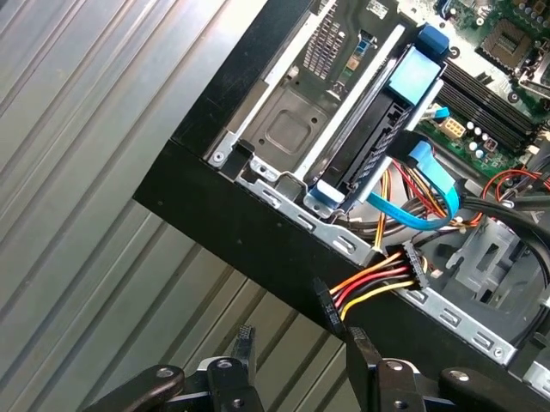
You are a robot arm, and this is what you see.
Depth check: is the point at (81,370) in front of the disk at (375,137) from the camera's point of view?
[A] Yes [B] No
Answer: B
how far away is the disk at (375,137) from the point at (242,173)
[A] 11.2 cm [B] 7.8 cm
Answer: B
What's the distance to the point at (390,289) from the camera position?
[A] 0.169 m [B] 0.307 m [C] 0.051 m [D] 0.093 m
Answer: A
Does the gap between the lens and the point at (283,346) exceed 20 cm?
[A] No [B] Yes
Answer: B
